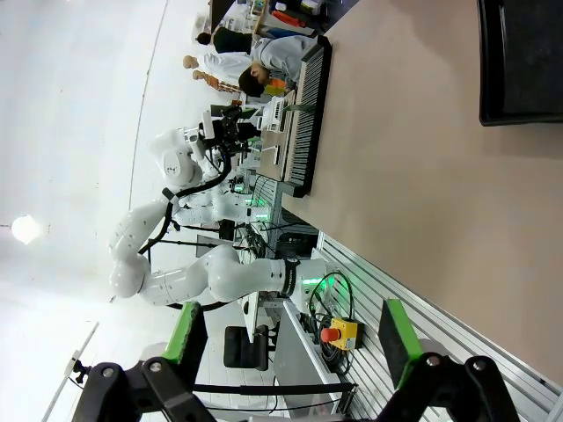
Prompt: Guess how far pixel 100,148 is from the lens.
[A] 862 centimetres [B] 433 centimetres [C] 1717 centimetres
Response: B

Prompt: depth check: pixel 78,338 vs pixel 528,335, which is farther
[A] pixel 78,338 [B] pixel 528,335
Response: A

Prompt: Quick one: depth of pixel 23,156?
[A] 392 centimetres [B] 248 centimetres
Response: A

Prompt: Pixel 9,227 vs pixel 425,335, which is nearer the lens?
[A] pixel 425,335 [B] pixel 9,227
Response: A

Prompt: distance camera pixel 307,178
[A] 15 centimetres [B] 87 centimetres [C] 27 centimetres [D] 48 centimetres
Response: B

